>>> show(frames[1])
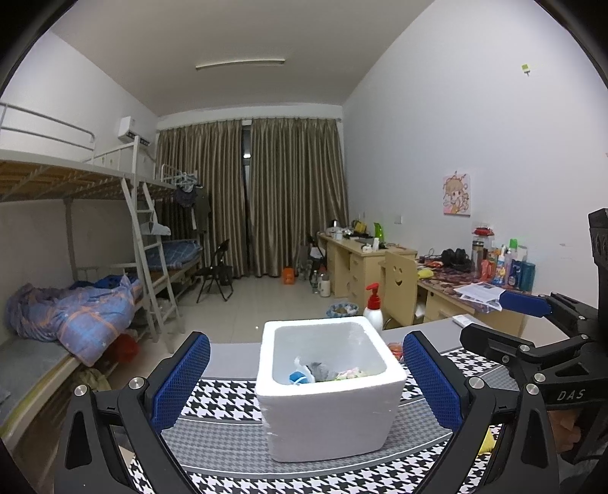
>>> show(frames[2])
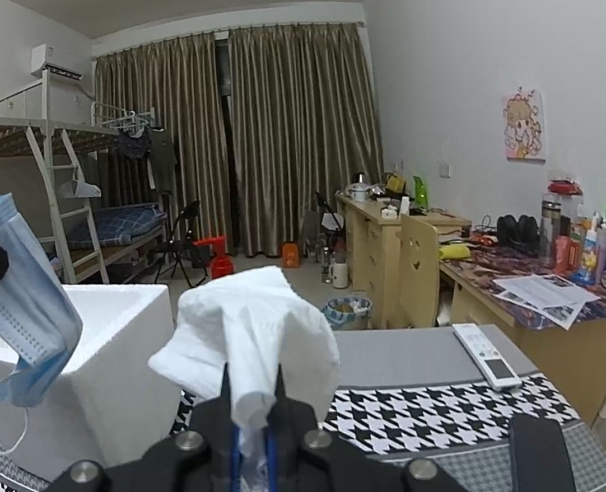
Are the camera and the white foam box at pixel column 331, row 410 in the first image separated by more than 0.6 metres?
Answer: no
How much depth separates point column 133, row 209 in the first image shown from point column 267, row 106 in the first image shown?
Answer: about 2.04 metres
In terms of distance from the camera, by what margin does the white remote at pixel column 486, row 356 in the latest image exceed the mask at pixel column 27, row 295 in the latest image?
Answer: about 0.32 metres
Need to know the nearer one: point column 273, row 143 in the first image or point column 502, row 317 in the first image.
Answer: point column 502, row 317 in the first image
